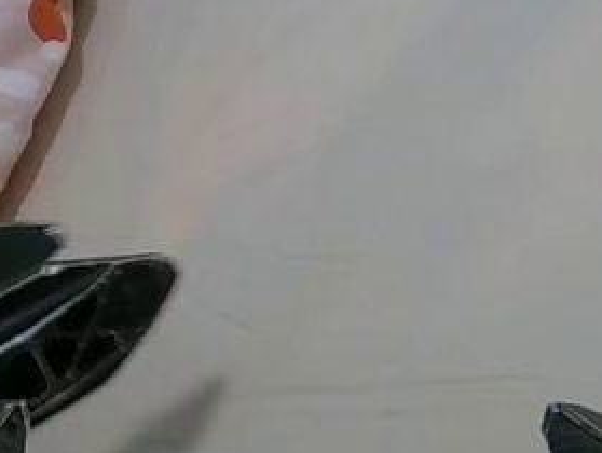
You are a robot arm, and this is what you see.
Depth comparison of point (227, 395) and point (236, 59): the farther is point (236, 59).
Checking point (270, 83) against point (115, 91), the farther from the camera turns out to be point (115, 91).
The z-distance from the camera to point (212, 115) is 36 cm.
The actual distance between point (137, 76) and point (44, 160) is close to 6 cm.
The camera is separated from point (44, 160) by 41 cm.
